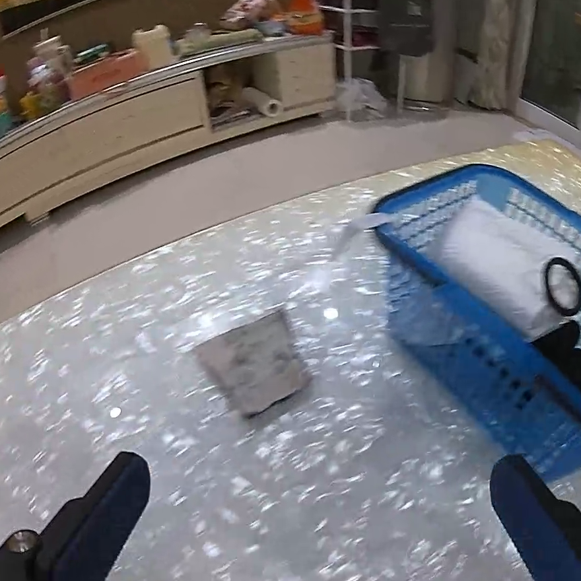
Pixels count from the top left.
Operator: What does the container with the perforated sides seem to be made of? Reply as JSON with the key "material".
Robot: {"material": "plastic"}
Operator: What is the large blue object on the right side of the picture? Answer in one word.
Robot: Basket
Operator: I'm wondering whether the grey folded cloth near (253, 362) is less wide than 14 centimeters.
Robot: yep
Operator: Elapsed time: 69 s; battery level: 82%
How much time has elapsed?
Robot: 69 seconds
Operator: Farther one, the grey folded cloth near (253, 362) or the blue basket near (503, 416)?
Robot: grey folded cloth
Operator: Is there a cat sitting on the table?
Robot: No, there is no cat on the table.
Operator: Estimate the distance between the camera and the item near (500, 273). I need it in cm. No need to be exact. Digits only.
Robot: 29
